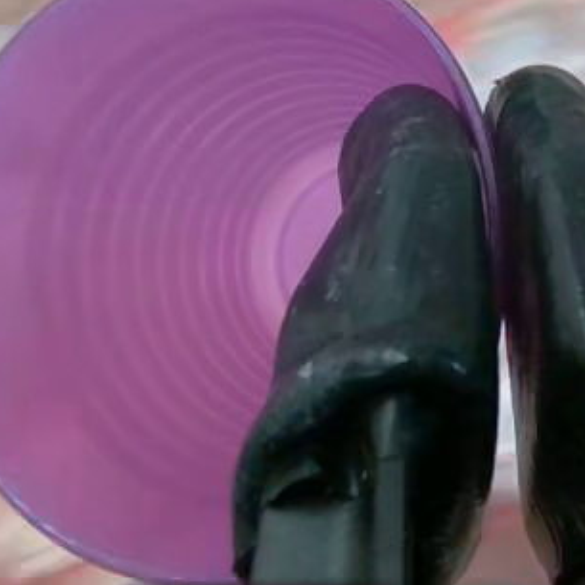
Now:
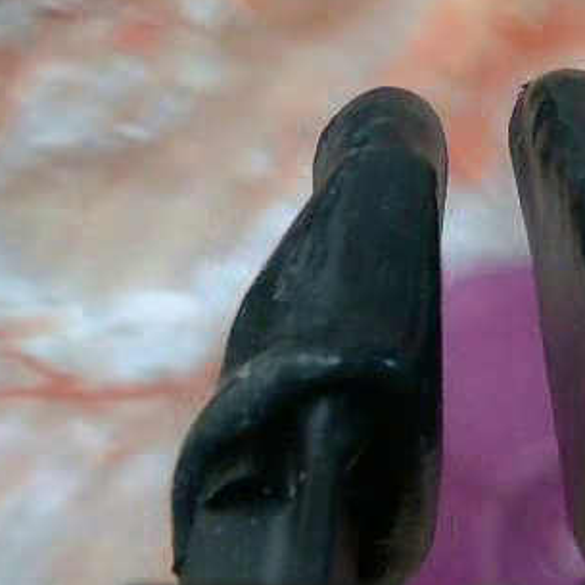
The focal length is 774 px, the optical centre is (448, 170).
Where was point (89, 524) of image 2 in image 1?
hidden
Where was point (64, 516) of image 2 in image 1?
hidden
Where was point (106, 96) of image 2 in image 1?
out of view
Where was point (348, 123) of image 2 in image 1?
on the gripper
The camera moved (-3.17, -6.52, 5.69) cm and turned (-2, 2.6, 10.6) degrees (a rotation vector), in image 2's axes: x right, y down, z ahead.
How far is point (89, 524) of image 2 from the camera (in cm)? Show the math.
Same point in image 1: hidden, so can't triangulate
Estimated depth ≈ 24.2 cm
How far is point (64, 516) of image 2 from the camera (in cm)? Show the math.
Same point in image 1: hidden, so can't triangulate
Estimated depth ≈ 24.7 cm
